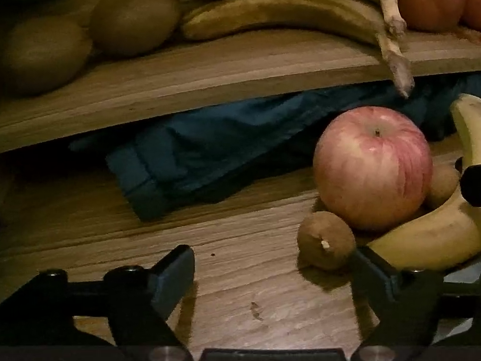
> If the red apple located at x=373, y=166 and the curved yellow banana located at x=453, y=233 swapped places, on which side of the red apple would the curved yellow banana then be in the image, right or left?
left
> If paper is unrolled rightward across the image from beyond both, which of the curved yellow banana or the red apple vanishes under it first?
the red apple
